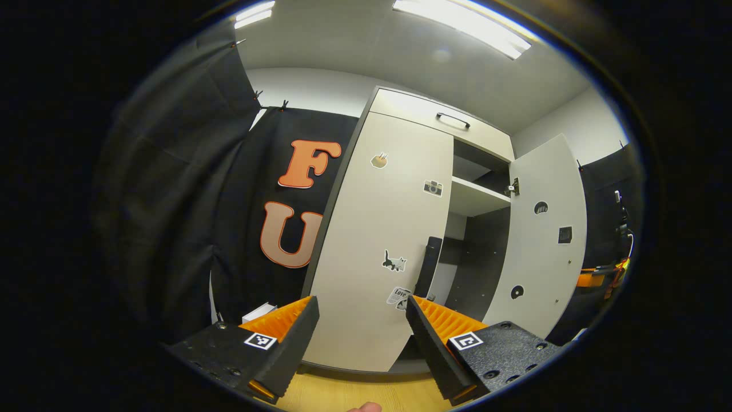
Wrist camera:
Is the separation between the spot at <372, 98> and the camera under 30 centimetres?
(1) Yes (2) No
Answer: 2
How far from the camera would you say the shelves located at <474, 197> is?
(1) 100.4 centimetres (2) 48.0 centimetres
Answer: 2
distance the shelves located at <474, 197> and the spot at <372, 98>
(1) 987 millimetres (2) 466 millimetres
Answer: 2
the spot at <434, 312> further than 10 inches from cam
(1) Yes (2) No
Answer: 2
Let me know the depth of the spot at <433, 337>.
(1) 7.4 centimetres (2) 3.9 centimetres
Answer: 1
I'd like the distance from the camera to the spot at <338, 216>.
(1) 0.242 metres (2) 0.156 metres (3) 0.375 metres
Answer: 3
